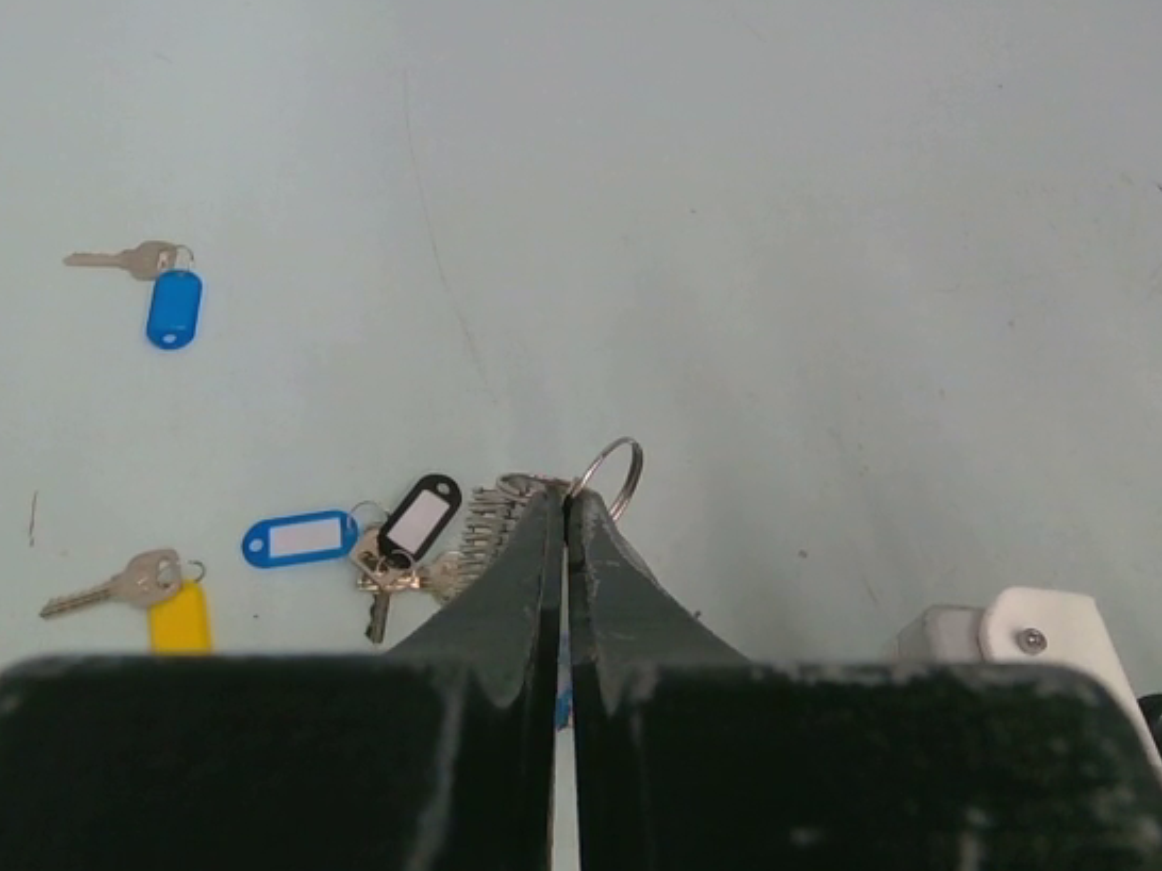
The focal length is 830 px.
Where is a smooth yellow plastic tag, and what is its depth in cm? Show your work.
Location: (177, 622)
Edges: (150, 617), (207, 617)
Span in pixels = 207 − 150 = 57 px
Physical span ≈ 2.2 cm
Distance = focal length × physical span ÷ span in pixels = 830 × 2.2 ÷ 57 = 32.0 cm
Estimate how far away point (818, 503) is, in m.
0.401
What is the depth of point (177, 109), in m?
0.482
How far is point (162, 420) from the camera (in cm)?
37.8
